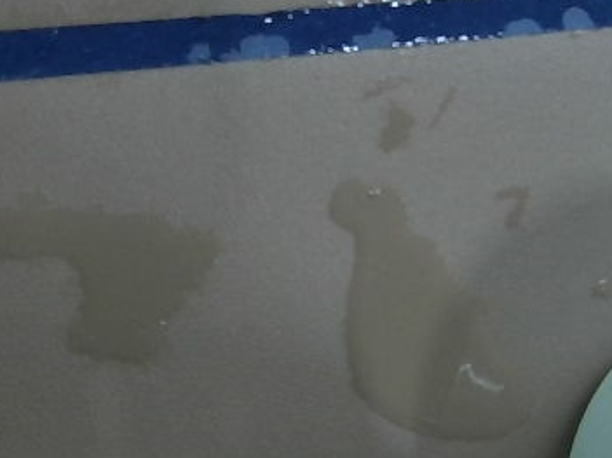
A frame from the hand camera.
What is the depth value of point x=60, y=359 (millimeters)? Answer in JSON.
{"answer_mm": 167}
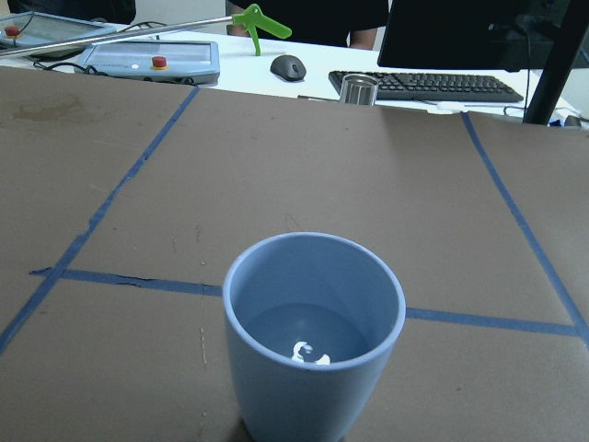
What is the depth value of point x=521, y=381 (millimeters)? Answer in JSON.
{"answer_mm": 277}
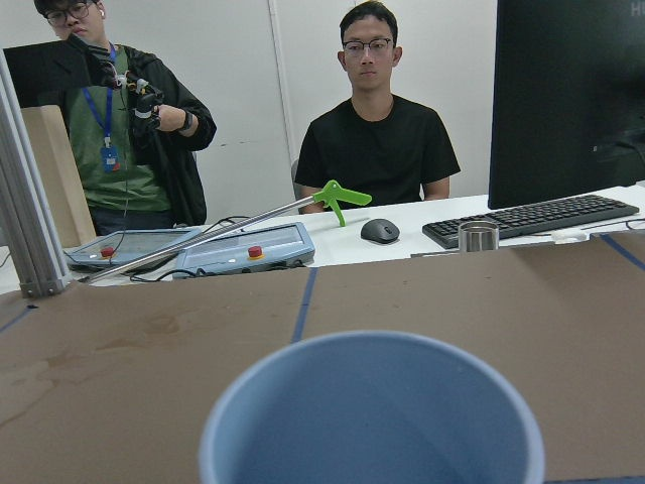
What is the depth value of point x=144, y=458 (millimeters)? Answer in JSON.
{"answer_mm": 346}
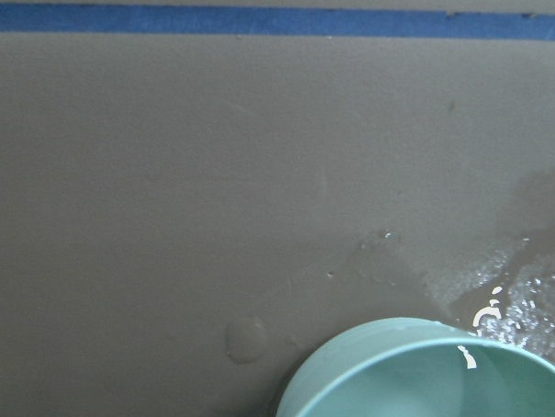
What is the depth value of point x=435, y=163 (millimeters)? Answer in JSON.
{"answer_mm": 167}
